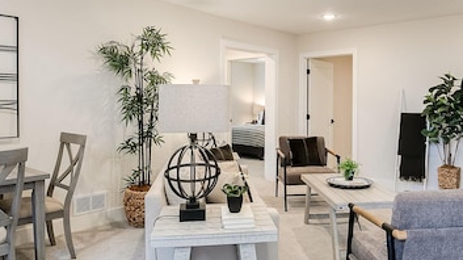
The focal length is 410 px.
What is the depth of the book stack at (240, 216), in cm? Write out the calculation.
Endpoints: (221, 216), (254, 216)
True span: about 17.8 cm
Span in pixels = 254 - 221 = 33 px
Depth = focal length * true span / span in pixels = 410 * 17.8 / 33 = 221.2 cm
